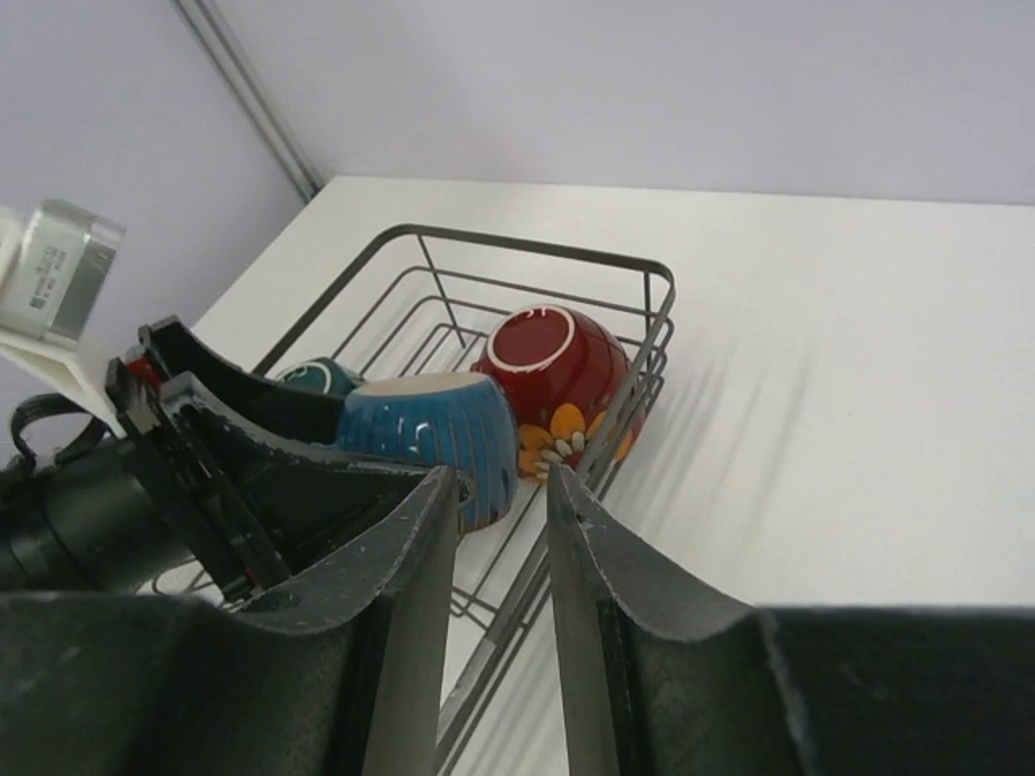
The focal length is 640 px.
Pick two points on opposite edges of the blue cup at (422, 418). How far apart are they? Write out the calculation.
Physical size ≈ 8.0 cm
Edges: (371, 383), (515, 482)
Size in pixels = √((515 − 371)² + (482 − 383)²) = 175 px
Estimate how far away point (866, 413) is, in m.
0.402
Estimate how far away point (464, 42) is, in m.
0.581
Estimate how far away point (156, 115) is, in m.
0.684
